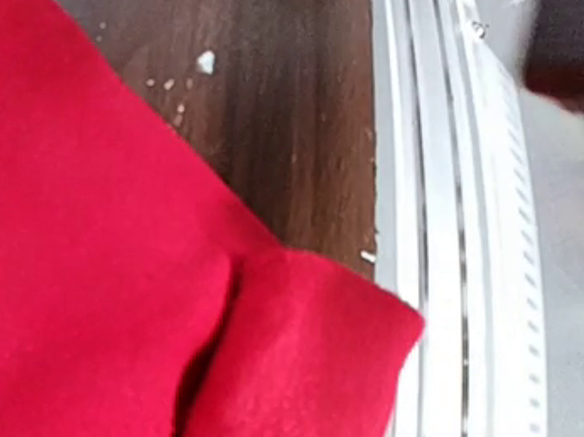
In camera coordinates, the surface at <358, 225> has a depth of sixteen centimetres.
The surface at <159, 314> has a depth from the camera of nine centimetres.
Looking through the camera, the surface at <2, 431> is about six centimetres away.
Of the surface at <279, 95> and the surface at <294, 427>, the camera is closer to the surface at <294, 427>.
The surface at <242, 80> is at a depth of fourteen centimetres.
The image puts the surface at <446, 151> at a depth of twenty-two centimetres.
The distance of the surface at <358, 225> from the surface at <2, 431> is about eleven centimetres.
